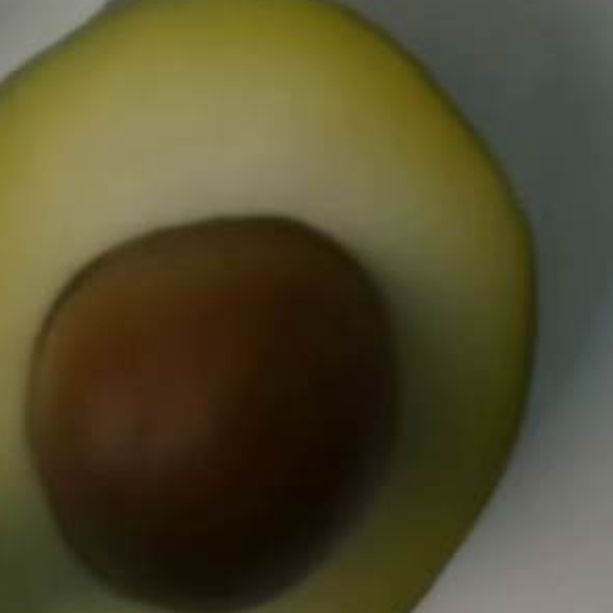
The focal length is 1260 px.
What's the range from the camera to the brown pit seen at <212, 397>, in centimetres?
Approximately 10.8 centimetres.
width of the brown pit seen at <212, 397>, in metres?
About 0.035 metres.
